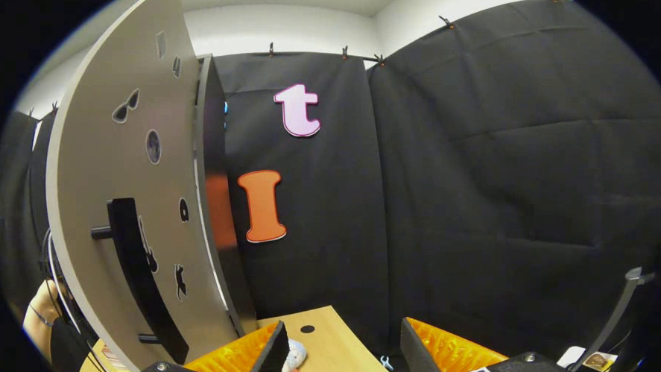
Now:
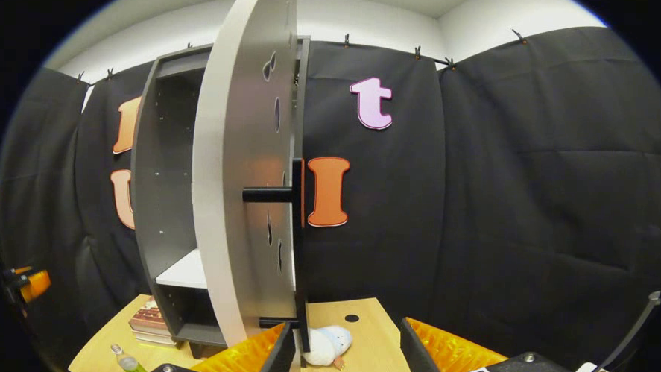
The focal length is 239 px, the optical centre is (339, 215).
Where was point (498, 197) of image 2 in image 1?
[437, 189]
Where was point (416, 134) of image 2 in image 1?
[346, 136]
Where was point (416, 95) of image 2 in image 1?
[343, 96]
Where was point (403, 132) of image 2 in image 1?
[333, 135]
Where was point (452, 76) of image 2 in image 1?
[382, 72]
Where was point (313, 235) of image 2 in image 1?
[254, 251]
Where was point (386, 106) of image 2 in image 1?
[313, 112]
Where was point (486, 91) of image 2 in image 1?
[415, 82]
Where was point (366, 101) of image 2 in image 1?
[291, 109]
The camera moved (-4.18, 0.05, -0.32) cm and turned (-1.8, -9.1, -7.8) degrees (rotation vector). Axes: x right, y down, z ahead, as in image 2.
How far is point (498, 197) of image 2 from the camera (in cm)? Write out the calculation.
Same point in image 1: (437, 189)
Lens distortion: too large to triangulate
Estimated depth ≈ 31.7 cm
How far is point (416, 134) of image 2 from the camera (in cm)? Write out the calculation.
Same point in image 1: (346, 136)
Lens distortion: too large to triangulate
Estimated depth ≈ 40.3 cm
